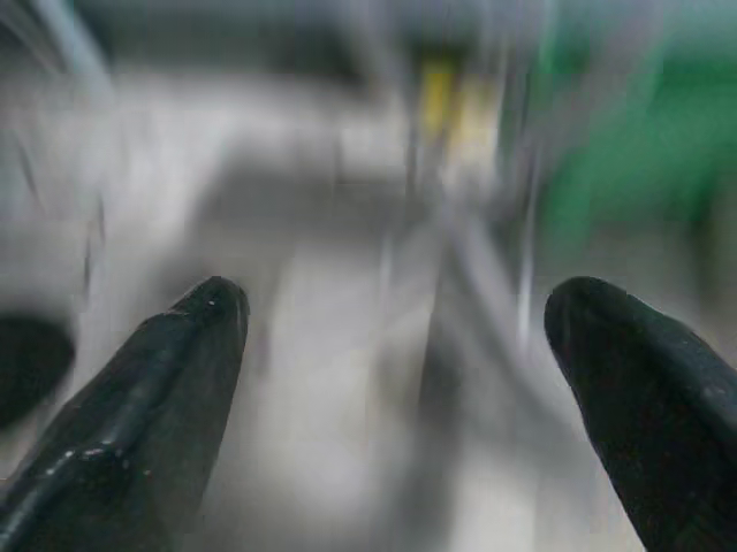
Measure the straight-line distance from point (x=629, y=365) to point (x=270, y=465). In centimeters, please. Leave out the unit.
77.1

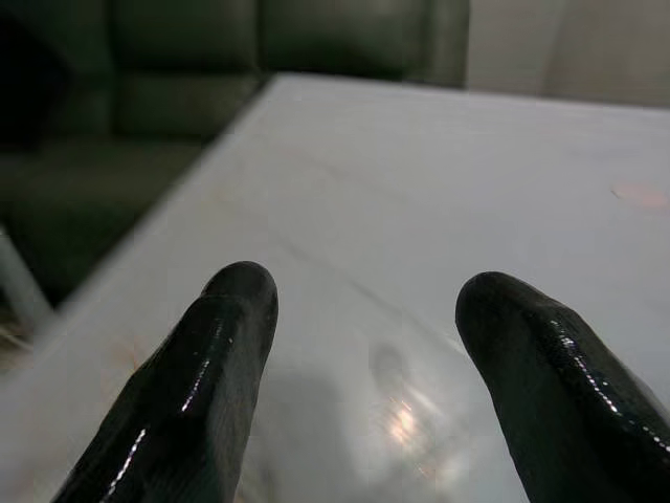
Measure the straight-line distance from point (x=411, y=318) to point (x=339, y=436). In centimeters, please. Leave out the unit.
7.8

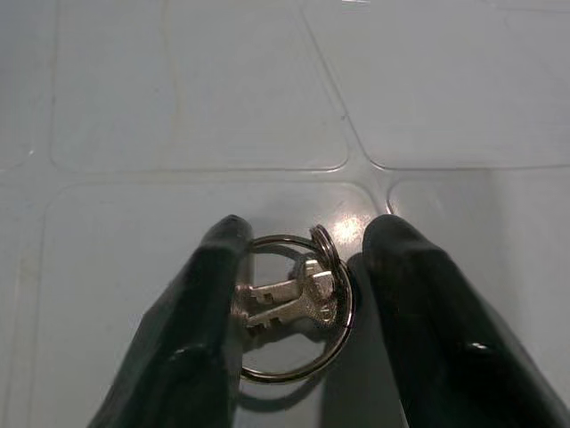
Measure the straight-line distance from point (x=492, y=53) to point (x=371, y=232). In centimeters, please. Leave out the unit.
13.3

